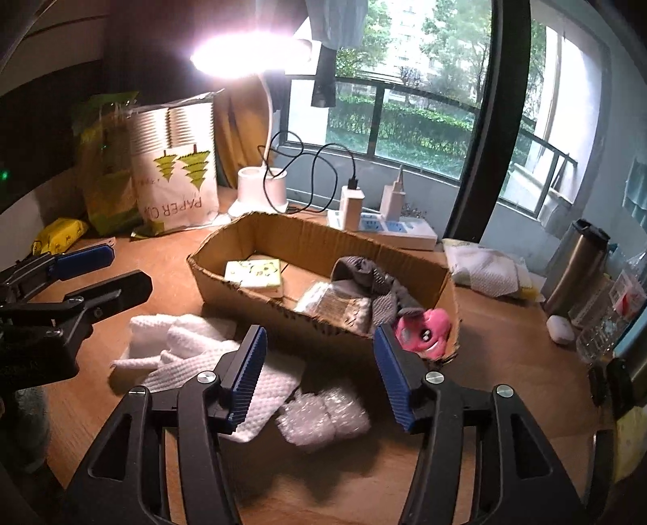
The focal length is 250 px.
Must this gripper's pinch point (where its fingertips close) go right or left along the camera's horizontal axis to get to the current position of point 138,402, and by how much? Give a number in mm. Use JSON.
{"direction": "left", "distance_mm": 59}

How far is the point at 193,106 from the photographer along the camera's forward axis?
275mm

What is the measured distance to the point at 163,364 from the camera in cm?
17.6

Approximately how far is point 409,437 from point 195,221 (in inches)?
16.68

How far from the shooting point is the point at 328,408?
16.4cm

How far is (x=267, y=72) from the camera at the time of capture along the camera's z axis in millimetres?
295

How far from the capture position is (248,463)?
0.467ft

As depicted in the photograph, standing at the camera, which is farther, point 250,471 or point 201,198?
point 201,198

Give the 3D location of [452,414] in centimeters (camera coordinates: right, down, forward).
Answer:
(3.8, 4.4, 5.4)

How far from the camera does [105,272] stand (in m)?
0.275

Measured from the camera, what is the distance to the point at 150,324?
193mm

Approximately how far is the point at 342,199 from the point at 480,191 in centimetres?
29.4

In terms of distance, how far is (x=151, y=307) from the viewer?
9.78 inches

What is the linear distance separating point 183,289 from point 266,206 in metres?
0.224

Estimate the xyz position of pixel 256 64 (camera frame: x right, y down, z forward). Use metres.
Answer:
(-0.082, -0.258, 0.238)

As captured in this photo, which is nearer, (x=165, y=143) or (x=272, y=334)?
(x=272, y=334)

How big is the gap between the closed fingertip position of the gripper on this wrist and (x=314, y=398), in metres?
0.079

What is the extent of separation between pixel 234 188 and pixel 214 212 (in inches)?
5.92

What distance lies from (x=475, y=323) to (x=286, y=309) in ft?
0.828

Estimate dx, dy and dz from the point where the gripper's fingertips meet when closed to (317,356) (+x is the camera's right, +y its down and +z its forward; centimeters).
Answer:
(-0.3, 5.1, 9.4)

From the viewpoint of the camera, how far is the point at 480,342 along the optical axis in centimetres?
25.2

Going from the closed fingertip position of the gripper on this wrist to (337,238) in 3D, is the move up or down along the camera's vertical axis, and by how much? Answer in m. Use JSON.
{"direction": "up", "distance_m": 0.066}

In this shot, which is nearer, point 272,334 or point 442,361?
point 442,361

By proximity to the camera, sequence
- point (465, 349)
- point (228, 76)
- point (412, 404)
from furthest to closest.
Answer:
point (228, 76)
point (465, 349)
point (412, 404)

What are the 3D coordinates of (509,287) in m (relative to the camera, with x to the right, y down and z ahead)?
(0.292, 0.037, 0.300)

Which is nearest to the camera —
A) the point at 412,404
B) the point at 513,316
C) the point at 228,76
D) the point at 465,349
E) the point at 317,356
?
the point at 412,404

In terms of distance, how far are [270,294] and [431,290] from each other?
0.185 meters
